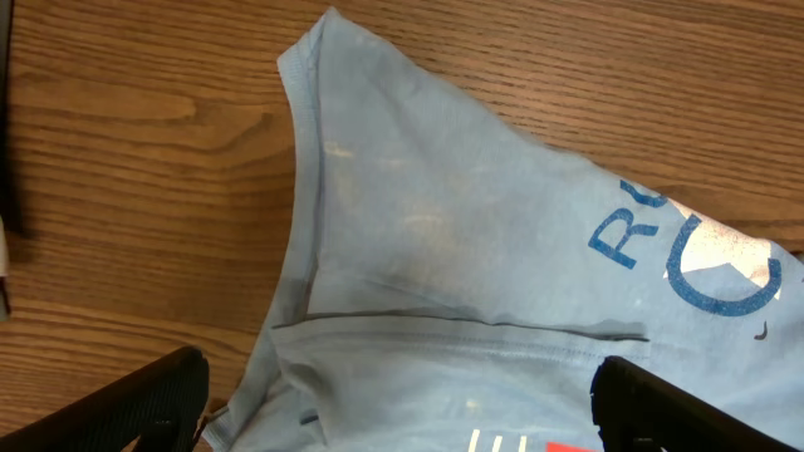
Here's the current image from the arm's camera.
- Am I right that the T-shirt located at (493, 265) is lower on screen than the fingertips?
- No.
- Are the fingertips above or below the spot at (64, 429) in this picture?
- Above.
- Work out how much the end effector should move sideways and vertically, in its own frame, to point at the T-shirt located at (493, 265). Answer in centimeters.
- Right 5 cm / down 4 cm.
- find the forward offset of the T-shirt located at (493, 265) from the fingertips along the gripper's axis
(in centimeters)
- 11 cm.
